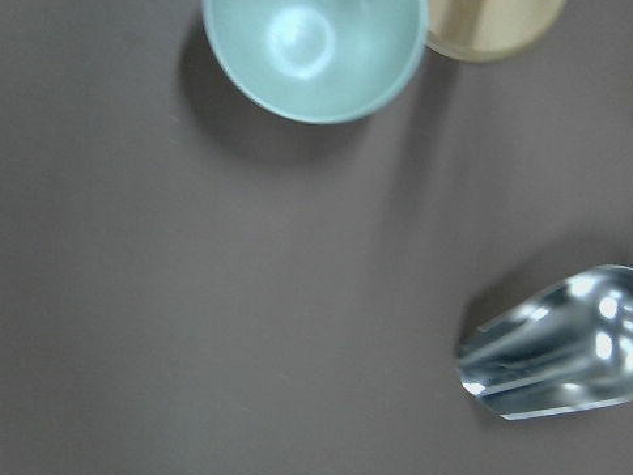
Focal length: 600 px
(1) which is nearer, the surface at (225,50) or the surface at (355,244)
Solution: The surface at (225,50)
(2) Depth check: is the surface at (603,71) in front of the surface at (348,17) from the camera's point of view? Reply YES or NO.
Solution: NO
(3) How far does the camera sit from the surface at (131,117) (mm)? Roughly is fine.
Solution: 382 millimetres
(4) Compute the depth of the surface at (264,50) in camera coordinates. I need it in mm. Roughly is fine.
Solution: 391 millimetres
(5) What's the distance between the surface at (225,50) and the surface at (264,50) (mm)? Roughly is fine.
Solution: 39 millimetres
